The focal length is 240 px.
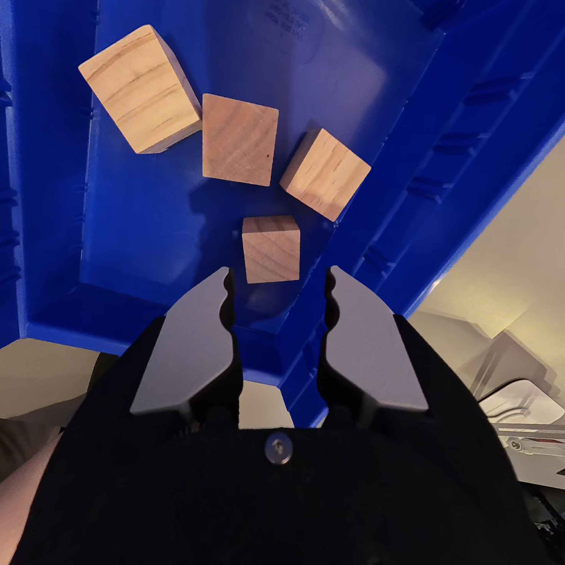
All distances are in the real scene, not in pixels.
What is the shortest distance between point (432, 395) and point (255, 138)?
0.138 metres

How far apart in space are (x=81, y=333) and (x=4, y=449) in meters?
0.362

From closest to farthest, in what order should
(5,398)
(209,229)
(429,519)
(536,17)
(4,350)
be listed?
(429,519), (536,17), (209,229), (4,350), (5,398)

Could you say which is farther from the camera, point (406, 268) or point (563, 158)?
point (563, 158)

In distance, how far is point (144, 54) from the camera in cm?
10.8

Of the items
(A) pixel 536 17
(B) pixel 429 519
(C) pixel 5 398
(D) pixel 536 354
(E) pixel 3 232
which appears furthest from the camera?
(D) pixel 536 354

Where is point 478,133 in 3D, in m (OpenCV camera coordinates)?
(0.092, -0.070, 0.112)

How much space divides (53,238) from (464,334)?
407 mm

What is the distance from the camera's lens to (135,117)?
119 mm

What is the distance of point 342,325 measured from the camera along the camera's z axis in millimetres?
87

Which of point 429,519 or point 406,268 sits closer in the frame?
point 429,519

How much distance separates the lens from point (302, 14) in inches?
5.30

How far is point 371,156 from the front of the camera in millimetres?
176

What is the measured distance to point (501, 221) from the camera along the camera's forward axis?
0.716ft

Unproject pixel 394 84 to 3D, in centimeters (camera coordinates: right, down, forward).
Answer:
(7.4, -13.0, 15.6)

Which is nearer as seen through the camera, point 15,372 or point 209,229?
point 209,229

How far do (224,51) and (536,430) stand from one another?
2.083 ft

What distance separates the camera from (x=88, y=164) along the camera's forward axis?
15.9 centimetres

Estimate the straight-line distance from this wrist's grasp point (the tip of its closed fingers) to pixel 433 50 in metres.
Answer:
0.169

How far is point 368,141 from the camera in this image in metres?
0.171

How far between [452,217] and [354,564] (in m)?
0.128

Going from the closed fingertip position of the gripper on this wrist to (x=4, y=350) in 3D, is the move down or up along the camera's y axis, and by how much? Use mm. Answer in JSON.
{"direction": "down", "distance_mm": 71}

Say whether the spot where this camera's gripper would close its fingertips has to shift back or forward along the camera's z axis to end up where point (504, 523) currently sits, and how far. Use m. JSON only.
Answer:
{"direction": "back", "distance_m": 0.102}

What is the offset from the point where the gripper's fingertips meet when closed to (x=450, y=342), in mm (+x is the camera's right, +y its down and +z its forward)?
(210, 80, 149)

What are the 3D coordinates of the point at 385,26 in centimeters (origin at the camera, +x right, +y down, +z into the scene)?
(6.1, -15.3, 14.1)

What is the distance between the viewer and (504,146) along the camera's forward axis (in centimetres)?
10.1

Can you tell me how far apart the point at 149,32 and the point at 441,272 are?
17.1 centimetres
